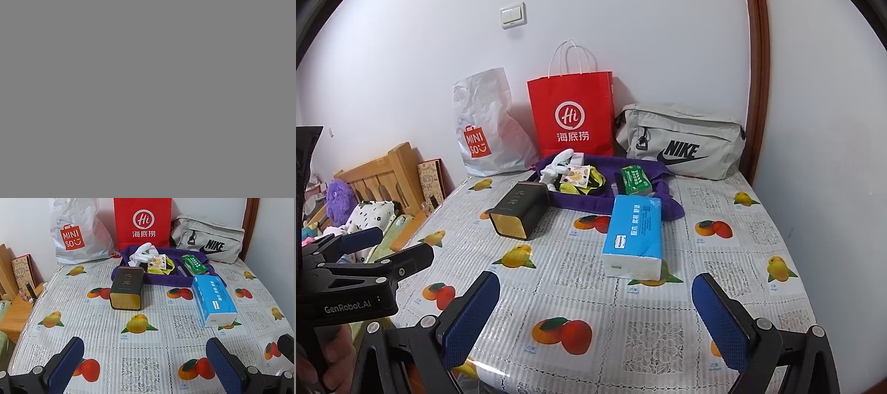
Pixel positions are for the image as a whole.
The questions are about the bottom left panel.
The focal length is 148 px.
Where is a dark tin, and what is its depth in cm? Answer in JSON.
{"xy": [126, 288], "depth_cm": 36.8}
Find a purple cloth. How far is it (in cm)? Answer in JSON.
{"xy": [166, 279], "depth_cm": 46.3}
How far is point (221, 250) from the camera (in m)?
0.57
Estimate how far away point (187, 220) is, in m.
0.54
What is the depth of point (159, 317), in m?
0.38
